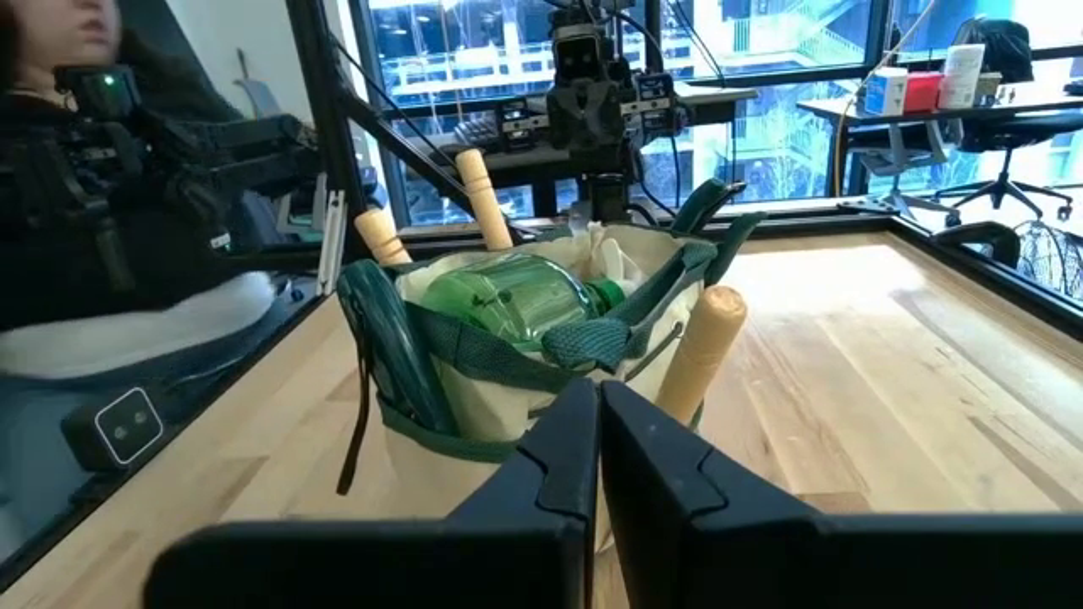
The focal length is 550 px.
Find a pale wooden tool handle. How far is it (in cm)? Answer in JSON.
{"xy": [720, 312], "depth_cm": 17.2}
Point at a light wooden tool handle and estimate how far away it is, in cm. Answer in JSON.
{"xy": [374, 222], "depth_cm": 30.9}
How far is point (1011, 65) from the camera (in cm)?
292.8
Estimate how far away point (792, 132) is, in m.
3.489
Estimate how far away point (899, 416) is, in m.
0.370
